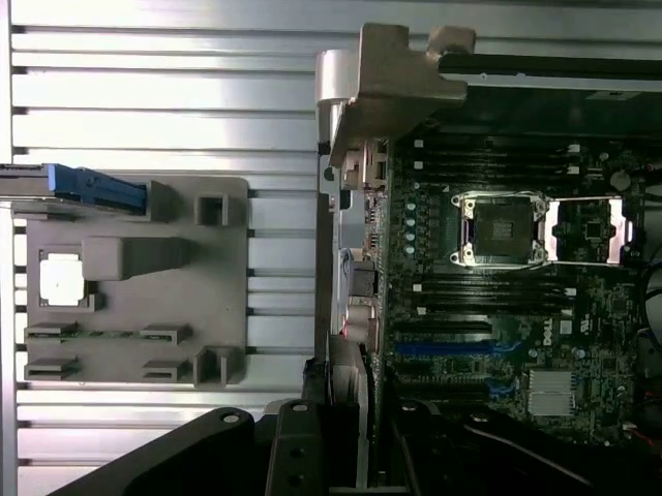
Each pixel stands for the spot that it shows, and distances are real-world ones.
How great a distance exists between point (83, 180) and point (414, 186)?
268mm

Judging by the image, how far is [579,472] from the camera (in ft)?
0.256

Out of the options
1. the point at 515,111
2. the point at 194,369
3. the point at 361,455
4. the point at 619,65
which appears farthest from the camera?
the point at 194,369

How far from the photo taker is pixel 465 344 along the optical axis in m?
0.392

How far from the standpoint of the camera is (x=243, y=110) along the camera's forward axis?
40.3cm

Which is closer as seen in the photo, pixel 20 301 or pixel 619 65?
pixel 619 65

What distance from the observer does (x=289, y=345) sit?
412 millimetres

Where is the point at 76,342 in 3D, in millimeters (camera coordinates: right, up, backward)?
(-247, -87, -392)

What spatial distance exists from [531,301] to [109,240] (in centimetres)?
36.5

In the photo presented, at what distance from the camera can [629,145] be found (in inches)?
15.33

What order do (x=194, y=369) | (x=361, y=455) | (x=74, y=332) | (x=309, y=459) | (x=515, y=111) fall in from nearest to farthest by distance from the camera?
(x=309, y=459) → (x=361, y=455) → (x=515, y=111) → (x=194, y=369) → (x=74, y=332)

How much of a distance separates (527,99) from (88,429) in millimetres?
492

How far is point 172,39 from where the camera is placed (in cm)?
40.0

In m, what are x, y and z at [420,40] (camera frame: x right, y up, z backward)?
(0.089, 0.210, -0.399)

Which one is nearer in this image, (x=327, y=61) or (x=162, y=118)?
(x=327, y=61)

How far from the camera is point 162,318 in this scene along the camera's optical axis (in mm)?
401

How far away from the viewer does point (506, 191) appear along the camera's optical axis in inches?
15.30

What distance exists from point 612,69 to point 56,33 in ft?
1.582

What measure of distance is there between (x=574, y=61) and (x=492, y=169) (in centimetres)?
15.3

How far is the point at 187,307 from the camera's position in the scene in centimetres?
40.2

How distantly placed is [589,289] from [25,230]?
562mm

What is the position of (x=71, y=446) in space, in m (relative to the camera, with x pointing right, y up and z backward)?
(-0.264, -0.198, -0.411)

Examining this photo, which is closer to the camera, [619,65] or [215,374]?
[619,65]
